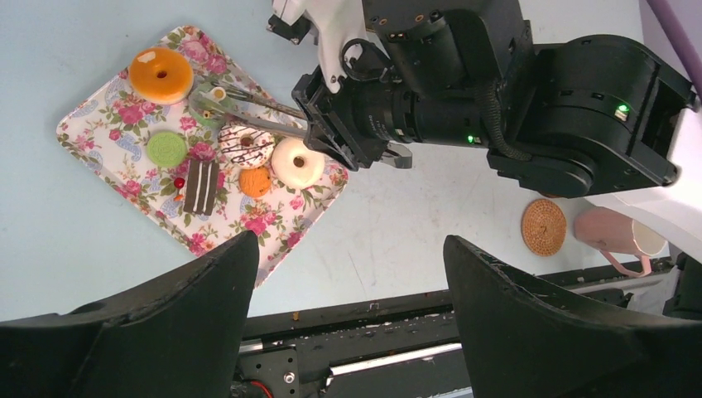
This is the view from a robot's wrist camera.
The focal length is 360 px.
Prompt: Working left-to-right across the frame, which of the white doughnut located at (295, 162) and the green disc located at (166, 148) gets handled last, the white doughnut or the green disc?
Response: the white doughnut

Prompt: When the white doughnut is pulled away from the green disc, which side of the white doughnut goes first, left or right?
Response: right

